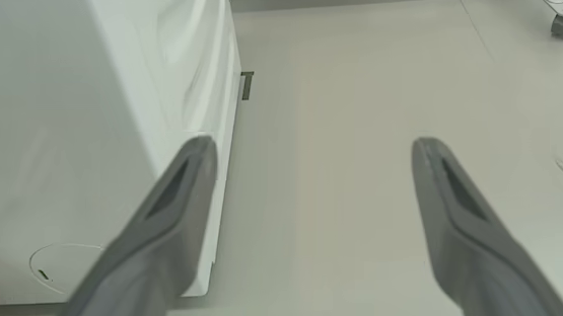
farther from lens, point [94, 74] or point [376, 229] = point [376, 229]
point [355, 98] z distance from camera (millimeters) = 844
measured depth of point [280, 252] (millimeters) = 629
